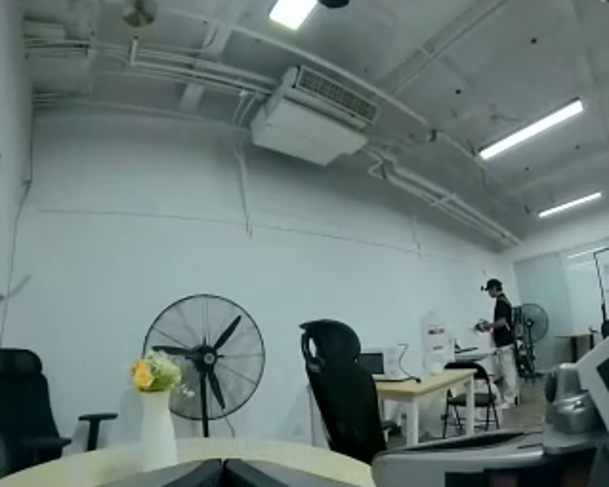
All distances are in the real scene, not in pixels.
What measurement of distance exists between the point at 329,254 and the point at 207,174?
55.53 inches

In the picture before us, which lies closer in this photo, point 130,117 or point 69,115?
point 69,115

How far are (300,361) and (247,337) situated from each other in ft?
2.686

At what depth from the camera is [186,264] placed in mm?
2040

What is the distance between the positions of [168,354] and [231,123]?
217.8 centimetres

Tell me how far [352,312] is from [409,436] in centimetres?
147.5

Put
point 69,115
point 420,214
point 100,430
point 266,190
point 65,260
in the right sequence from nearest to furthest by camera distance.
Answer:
point 100,430 → point 65,260 → point 69,115 → point 266,190 → point 420,214

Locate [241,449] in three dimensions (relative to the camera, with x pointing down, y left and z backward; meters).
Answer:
(0.641, 0.167, -0.739)

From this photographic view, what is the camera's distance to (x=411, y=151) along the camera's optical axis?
163.04 inches

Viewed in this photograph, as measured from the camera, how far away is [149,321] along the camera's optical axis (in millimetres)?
1713

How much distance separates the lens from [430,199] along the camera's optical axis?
4077mm

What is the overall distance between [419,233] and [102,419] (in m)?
4.419

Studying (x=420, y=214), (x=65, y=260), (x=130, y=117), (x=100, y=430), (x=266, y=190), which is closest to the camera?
(x=100, y=430)

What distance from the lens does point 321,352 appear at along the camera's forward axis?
106.5 cm

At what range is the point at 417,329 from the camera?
11.865ft

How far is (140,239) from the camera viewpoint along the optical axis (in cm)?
188.7

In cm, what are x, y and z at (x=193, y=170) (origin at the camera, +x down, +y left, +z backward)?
(-65.3, 90.5, -238.4)

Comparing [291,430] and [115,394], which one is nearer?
[115,394]

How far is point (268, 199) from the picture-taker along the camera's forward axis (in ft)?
9.117

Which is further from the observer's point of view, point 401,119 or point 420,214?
point 420,214

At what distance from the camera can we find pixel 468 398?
7.073 ft

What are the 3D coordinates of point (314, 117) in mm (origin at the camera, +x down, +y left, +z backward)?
(-1062, -110, -2513)

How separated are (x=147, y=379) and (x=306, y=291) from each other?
2189mm
